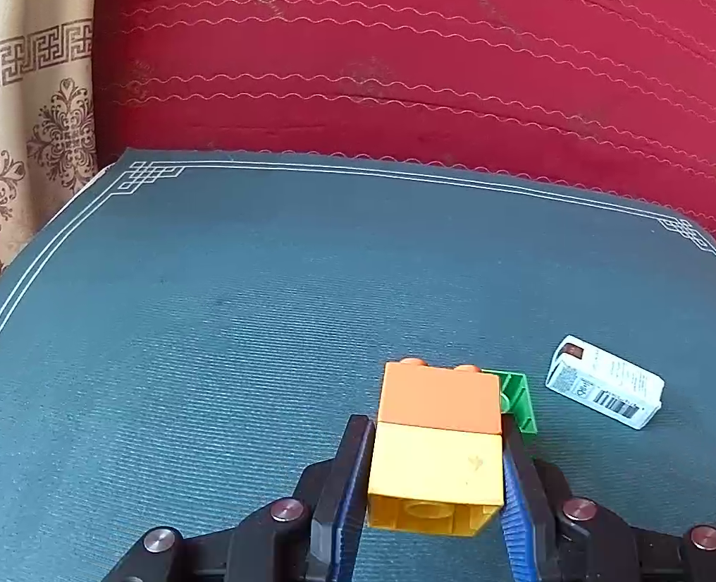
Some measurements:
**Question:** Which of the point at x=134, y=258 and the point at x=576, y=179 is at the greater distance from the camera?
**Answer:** The point at x=576, y=179.

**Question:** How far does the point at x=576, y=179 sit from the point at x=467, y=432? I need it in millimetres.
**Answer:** 582 millimetres.

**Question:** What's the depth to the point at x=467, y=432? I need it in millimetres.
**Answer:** 97 millimetres.

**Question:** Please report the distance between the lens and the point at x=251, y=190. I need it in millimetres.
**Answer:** 388 millimetres.

